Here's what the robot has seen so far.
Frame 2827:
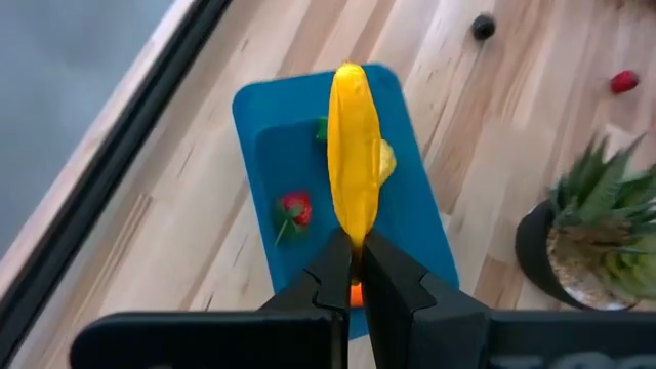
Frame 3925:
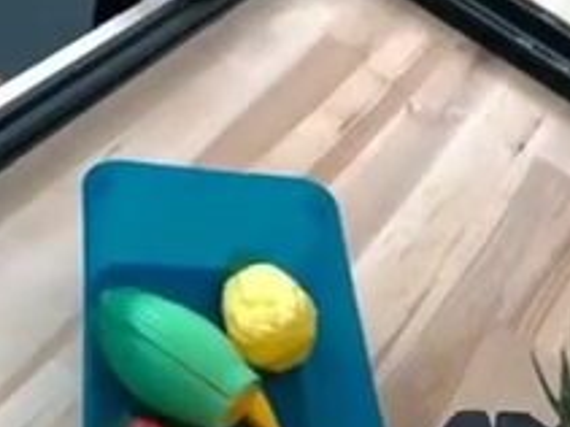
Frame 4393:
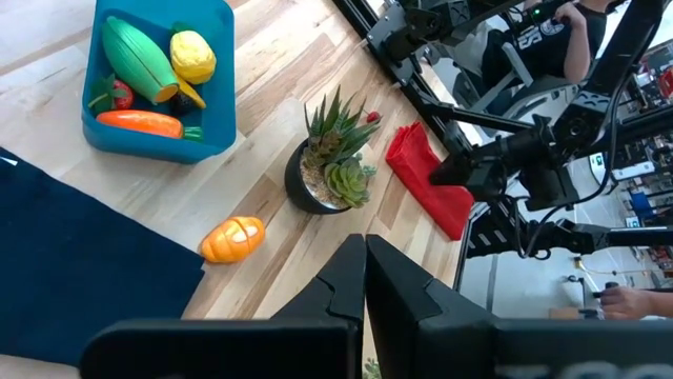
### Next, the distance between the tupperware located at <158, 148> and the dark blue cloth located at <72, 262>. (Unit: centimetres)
11.6cm.

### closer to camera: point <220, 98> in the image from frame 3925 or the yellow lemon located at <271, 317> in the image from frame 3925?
The yellow lemon located at <271, 317> in the image from frame 3925.

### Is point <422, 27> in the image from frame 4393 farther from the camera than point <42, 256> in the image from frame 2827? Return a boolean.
True

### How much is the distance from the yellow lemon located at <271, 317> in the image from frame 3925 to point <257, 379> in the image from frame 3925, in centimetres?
3.3cm.

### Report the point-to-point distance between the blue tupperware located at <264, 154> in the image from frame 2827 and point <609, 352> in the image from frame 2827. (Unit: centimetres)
27.5cm.

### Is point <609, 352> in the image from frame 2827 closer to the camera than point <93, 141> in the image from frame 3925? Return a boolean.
True

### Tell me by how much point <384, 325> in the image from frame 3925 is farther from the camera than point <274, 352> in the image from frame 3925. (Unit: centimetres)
7.2cm.

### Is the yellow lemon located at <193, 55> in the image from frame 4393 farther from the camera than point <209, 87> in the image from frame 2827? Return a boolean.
True

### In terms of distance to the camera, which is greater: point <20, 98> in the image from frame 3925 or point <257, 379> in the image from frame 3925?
Point <20, 98> in the image from frame 3925.

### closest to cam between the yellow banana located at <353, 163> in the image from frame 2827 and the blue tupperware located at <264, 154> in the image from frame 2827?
The yellow banana.

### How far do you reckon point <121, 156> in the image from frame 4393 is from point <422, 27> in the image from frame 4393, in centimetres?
53.9cm.

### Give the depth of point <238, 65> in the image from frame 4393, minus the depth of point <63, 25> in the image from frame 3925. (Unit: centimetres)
-151.4cm.

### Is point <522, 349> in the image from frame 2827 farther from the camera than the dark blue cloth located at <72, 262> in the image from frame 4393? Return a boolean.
False

